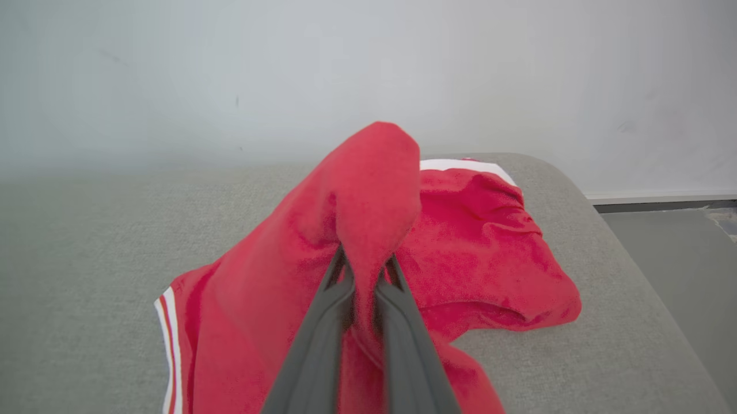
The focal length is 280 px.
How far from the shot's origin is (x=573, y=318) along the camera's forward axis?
0.218m

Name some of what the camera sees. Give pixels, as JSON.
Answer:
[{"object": "white band", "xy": [487, 167]}]

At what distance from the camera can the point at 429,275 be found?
209 mm

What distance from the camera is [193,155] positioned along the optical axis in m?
0.554

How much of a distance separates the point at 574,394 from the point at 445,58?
0.433m

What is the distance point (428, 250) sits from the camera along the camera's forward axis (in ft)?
0.715

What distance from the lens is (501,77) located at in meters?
0.458

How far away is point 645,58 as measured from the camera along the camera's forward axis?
0.437 metres

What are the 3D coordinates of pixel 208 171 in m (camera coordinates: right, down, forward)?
(-0.201, -0.046, 0.355)

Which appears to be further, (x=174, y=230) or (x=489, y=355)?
(x=174, y=230)

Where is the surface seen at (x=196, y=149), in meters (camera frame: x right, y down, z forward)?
(-0.330, -0.111, 0.543)

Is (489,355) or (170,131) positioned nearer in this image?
(489,355)

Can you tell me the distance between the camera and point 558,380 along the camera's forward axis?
0.203 m

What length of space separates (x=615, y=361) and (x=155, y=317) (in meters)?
0.365

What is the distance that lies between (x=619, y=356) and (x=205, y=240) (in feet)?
1.214

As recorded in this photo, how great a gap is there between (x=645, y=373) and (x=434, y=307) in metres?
0.169

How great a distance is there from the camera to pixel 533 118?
52.1 centimetres

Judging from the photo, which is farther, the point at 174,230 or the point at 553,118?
the point at 553,118
